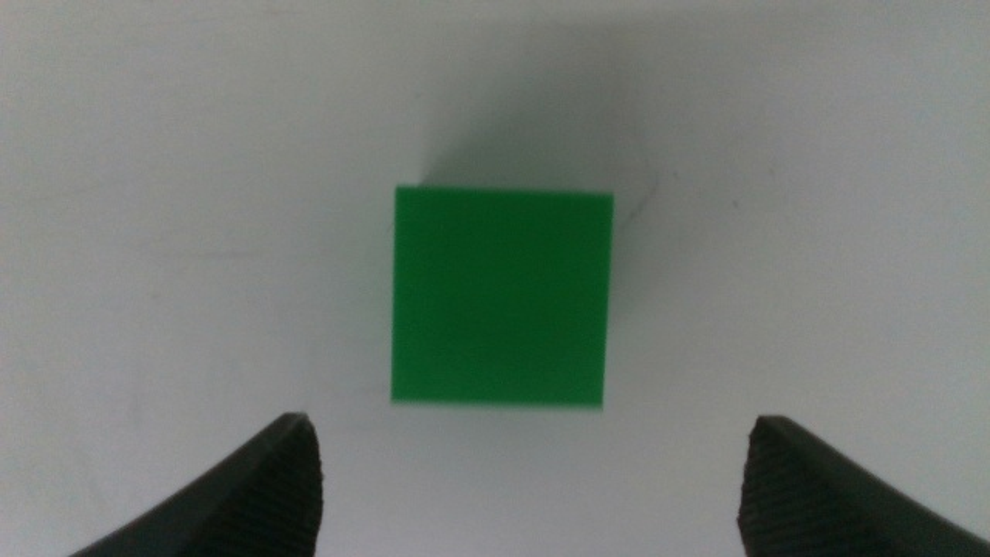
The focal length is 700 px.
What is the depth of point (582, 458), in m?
0.210
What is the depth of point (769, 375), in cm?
20.8
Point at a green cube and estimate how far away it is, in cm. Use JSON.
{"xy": [500, 294], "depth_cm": 15.5}
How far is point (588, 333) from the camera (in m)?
0.155
